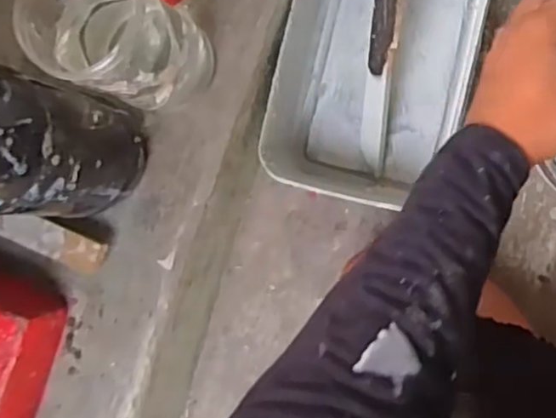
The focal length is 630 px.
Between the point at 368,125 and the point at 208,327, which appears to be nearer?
the point at 368,125

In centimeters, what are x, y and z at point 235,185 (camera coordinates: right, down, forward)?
(-3.9, -2.6, 65.8)

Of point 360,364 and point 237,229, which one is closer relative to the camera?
point 360,364

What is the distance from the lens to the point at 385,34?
0.609 metres

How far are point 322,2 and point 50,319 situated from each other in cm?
42.1

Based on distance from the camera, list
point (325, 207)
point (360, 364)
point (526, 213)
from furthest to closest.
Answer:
point (325, 207), point (526, 213), point (360, 364)

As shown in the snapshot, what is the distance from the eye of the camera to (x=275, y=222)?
72.2cm

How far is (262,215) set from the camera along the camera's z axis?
2.389ft

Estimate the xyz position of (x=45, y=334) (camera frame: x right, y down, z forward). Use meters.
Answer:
(-0.207, 0.112, 0.635)

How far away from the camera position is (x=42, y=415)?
0.659 m

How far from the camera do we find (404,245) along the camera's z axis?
33.6 cm

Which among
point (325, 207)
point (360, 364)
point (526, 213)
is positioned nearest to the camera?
point (360, 364)

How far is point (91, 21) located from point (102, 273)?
9.29 inches

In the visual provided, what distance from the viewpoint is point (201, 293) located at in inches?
26.80

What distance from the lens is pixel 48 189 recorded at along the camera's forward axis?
0.519 m

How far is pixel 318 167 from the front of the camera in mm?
700

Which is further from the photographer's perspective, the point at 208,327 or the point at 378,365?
the point at 208,327

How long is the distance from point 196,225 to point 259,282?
0.134 meters

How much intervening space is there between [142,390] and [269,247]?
0.192 m

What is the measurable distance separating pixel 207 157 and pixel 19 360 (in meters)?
0.240

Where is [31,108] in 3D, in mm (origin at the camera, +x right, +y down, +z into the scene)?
(-173, -75, 487)

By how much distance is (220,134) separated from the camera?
0.619 m

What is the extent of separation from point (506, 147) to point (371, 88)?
0.323 m
